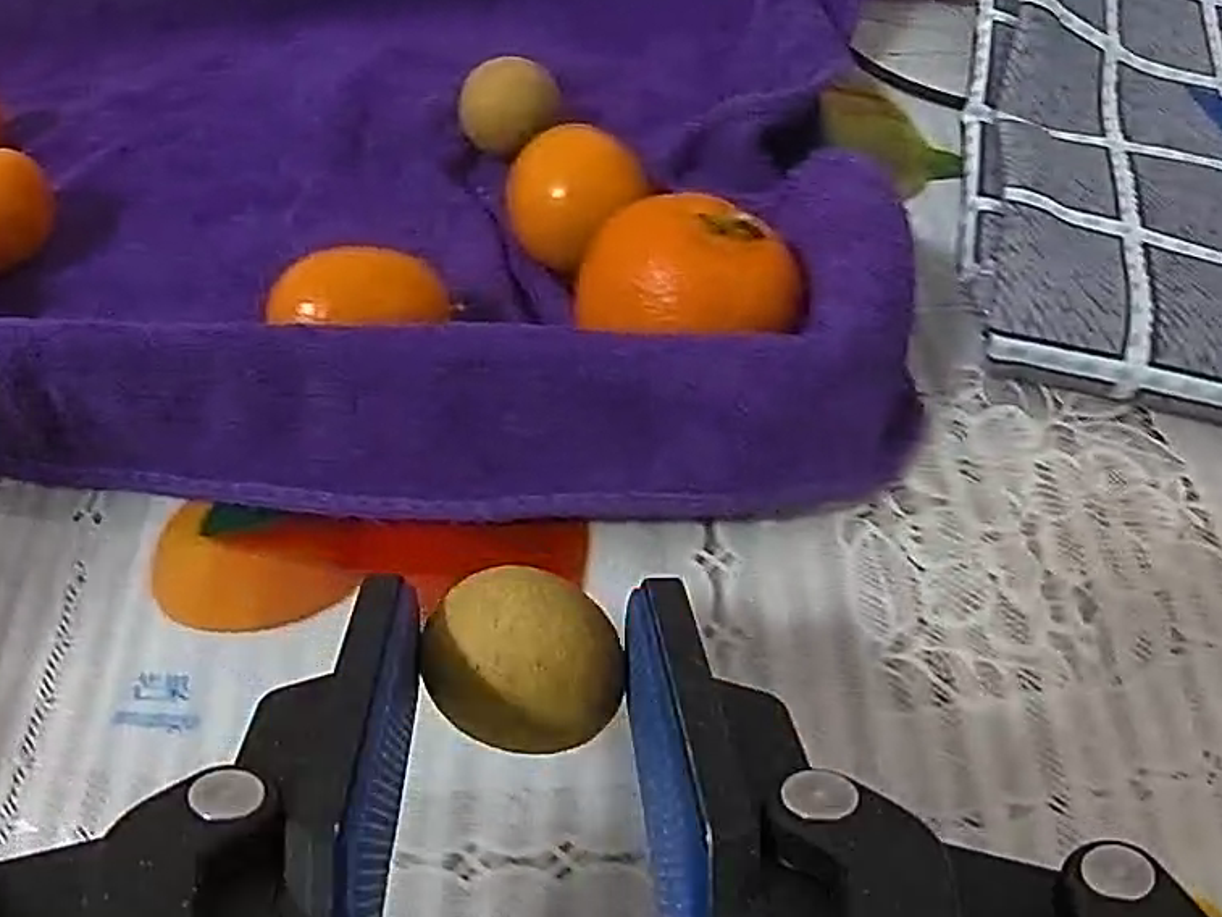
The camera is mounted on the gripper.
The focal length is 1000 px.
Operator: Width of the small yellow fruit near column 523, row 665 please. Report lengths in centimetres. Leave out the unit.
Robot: 2.4
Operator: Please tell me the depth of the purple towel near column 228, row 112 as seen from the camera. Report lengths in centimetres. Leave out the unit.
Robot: 29.8
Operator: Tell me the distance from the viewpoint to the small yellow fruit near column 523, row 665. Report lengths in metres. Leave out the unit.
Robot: 0.107
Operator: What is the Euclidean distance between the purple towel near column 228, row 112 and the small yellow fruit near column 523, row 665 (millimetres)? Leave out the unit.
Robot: 239
